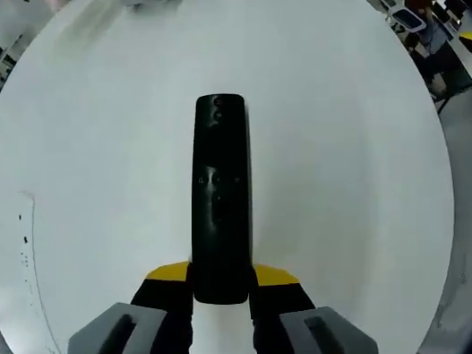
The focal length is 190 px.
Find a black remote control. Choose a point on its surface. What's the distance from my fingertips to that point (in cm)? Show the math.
Where the fingertips would meet: pixel (220, 242), depth ~ 12.4 cm
Black remote control: pixel (221, 265), depth ~ 10.5 cm
Forward = object depth - fingertip depth = 10.5 - 12.4 = -1.9 cm
Right of the fingertips ~ 0.1 cm
Down from the fingertips ~ 0.8 cm
Distance = sqrt(forward**2 + right**2 + down**2) = sqrt((-1.9)**2 + 0.1**2 + 0.8**2) = 2.1 cm
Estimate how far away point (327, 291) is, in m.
0.117
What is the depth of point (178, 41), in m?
0.178
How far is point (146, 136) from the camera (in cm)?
15.2
